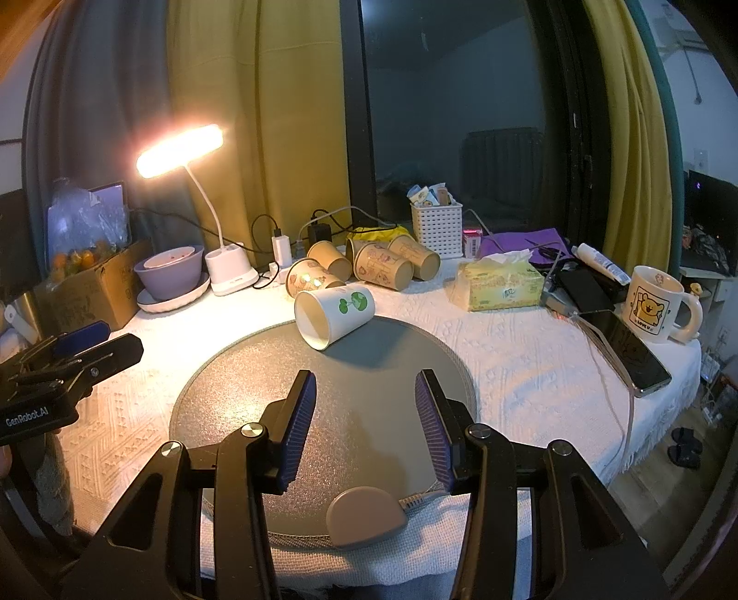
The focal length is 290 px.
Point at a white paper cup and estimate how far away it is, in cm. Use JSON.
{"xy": [326, 315], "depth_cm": 31.7}
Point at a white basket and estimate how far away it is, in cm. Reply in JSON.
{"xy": [437, 225], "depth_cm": 55.5}
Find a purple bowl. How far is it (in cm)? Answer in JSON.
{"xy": [167, 282], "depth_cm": 45.0}
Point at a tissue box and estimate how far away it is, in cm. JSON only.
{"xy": [493, 282], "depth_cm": 36.5}
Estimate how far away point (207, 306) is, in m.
0.48
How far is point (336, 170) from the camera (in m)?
0.55
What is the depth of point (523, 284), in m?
0.36
